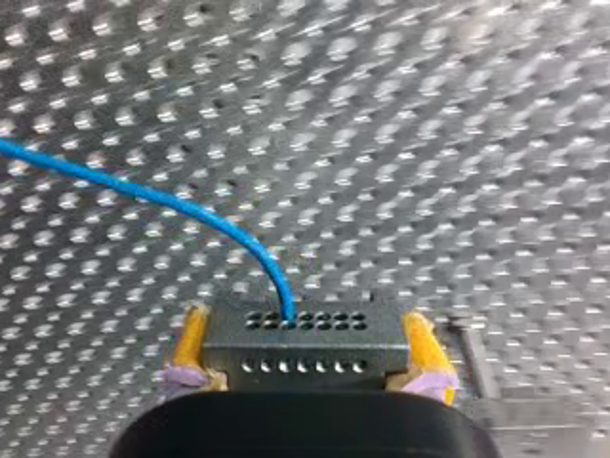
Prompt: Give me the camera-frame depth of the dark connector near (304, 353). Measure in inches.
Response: 4.6

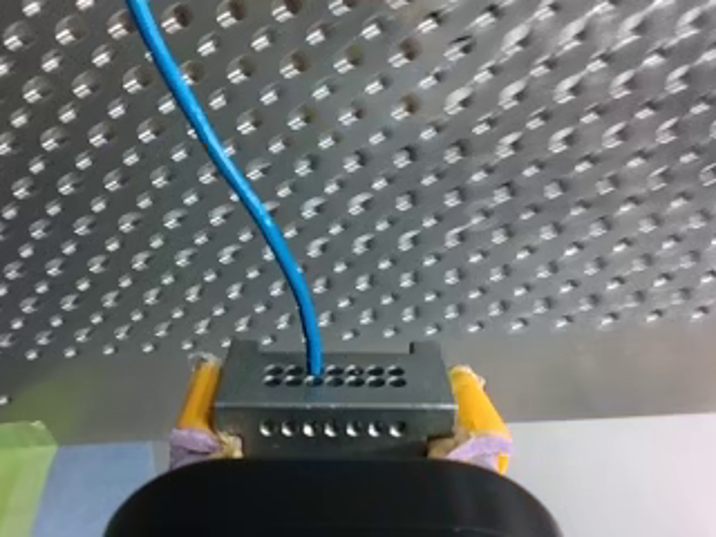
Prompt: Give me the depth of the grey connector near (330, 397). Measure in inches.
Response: 4.5

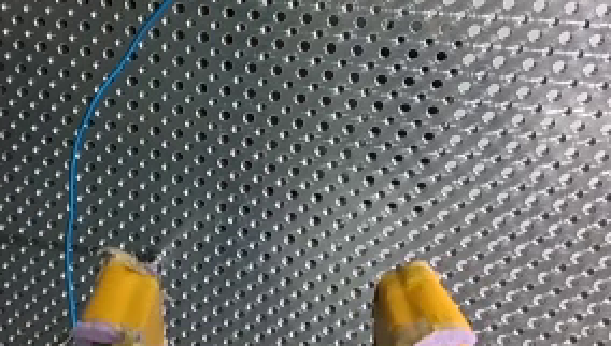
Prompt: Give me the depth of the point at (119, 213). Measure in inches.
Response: 22.1

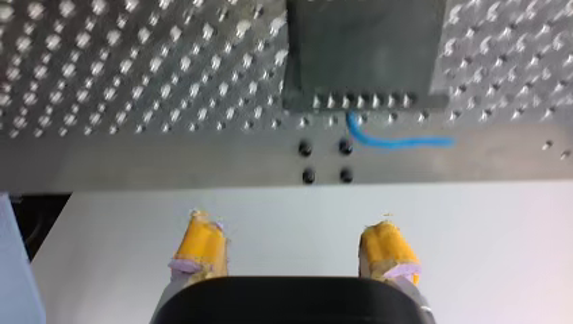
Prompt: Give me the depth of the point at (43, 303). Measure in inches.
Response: 24.6

